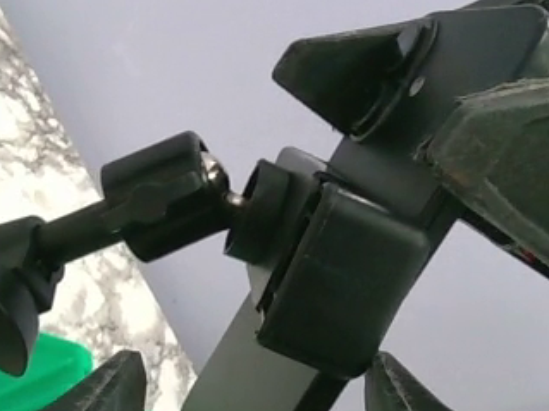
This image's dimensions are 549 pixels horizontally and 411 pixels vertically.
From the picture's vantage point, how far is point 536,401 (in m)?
0.752

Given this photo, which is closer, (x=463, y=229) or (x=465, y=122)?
(x=465, y=122)

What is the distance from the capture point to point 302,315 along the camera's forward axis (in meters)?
0.135

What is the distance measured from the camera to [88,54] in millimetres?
708

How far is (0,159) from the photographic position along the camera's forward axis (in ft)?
1.723

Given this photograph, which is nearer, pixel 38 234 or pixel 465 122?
pixel 465 122

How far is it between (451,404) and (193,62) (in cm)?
47.5

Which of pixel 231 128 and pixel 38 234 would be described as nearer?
pixel 38 234

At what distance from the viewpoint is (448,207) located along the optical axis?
143 mm

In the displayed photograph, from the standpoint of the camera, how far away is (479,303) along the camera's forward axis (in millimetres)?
735

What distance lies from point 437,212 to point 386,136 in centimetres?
4.4

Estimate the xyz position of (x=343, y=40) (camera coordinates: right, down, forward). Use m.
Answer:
(0.020, -0.046, 0.197)

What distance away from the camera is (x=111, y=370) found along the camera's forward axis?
126 millimetres

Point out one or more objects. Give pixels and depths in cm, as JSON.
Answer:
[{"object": "phone stand", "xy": [320, 272], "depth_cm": 13.4}]

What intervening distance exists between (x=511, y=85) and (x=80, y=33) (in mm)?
638

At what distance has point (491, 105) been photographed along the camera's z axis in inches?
5.00

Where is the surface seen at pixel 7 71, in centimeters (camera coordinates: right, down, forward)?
(-23.8, -11.8, 61.8)

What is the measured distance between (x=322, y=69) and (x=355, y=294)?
84 mm
